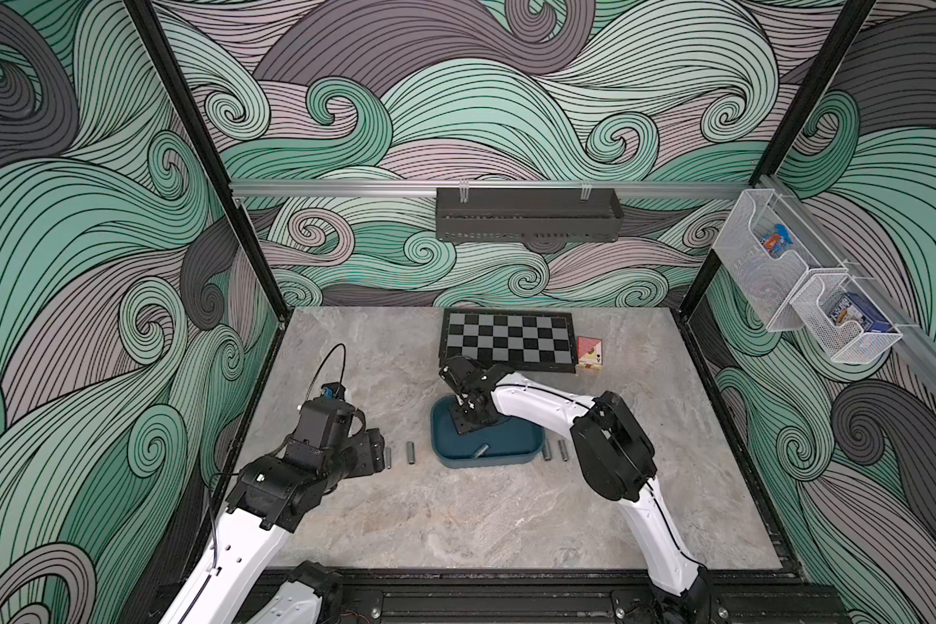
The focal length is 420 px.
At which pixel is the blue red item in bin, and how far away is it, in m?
(779, 238), 0.845 m
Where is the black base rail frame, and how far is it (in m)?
(760, 603), 0.770 m
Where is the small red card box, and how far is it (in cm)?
(589, 350), 111.9 cm
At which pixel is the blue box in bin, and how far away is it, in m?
(862, 312), 0.656 m
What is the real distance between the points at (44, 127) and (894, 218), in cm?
125.2
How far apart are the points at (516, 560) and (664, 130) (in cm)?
92.1
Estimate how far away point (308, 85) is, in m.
0.83
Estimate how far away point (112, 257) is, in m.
0.68
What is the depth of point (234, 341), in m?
1.04
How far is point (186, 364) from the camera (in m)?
0.86
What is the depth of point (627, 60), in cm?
79.5
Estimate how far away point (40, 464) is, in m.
0.56
